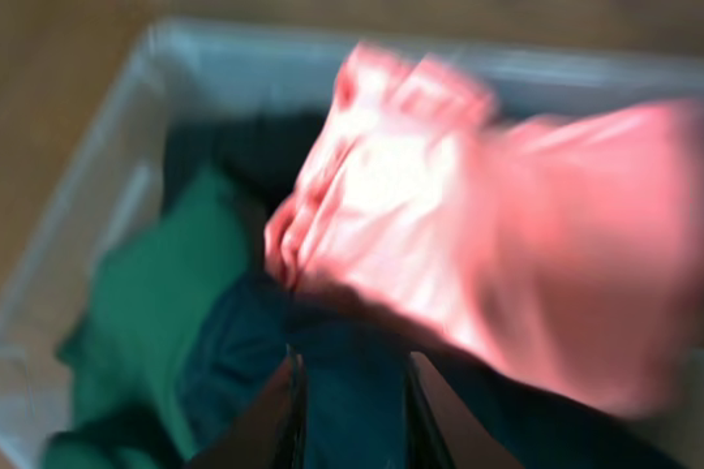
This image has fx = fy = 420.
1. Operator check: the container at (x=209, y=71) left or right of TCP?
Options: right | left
left
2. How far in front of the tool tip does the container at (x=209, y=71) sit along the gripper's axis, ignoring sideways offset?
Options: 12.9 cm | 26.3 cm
26.3 cm
